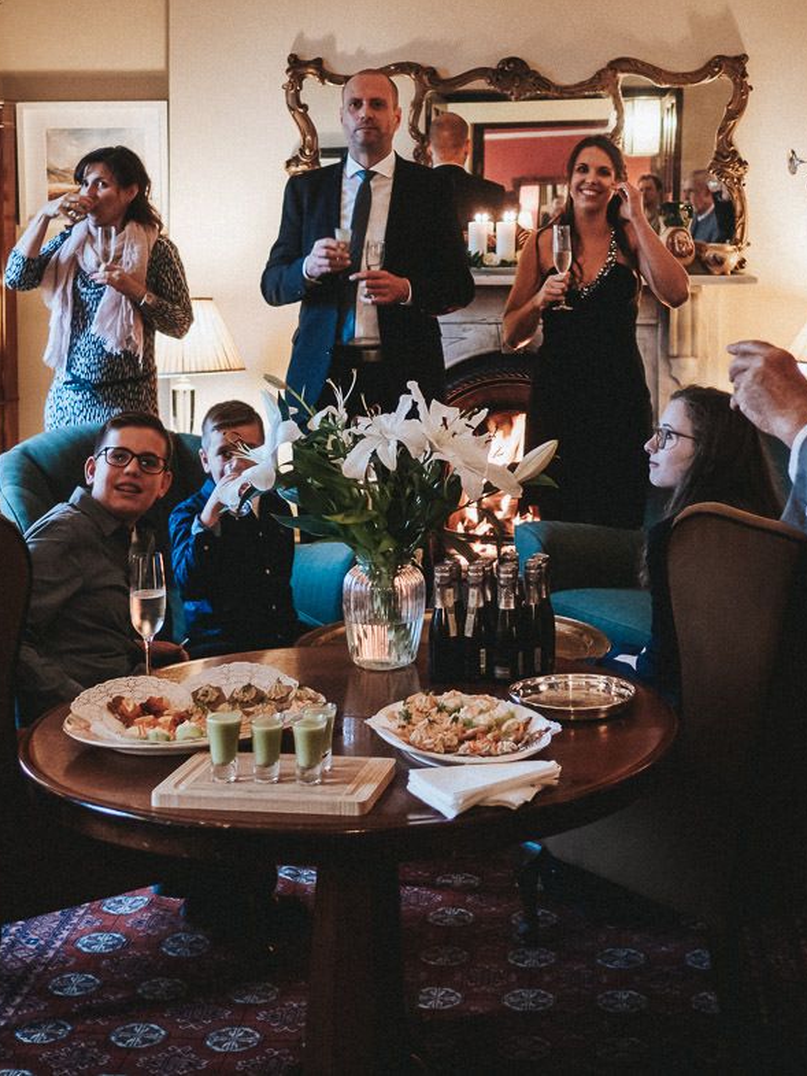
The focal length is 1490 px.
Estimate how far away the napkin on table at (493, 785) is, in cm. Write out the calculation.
Edges: (407, 789), (559, 779)
Actual size ≈ 20.7 cm
Size in pixels = √((559 − 407)² + (789 − 779)²) = 152 px
Depth = focal length × actual size / size in pixels = 1490 × 20.7 / 152 = 202.9 cm
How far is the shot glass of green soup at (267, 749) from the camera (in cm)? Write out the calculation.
Edges: (267, 716), (267, 782)
Actual size ≈ 9.0 cm
Size in pixels = 782 − 716 = 66 px
Depth = focal length × actual size / size in pixels = 1490 × 9.0 / 66 = 203.2 cm
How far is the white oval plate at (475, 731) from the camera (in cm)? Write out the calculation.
Edges: (370, 728), (559, 723)
Actual size ≈ 28.5 cm
Size in pixels = √((559 − 370)² + (728 − 723)²) = 189 px
Depth = focal length × actual size / size in pixels = 1490 × 28.5 / 189 = 224.7 cm
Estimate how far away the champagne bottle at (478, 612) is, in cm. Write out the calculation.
Edges: (480, 558), (480, 681)
Actual size ≈ 21.9 cm
Size in pixels = 681 − 558 = 123 px
Depth = focal length × actual size / size in pixels = 1490 × 21.9 / 123 = 265.3 cm
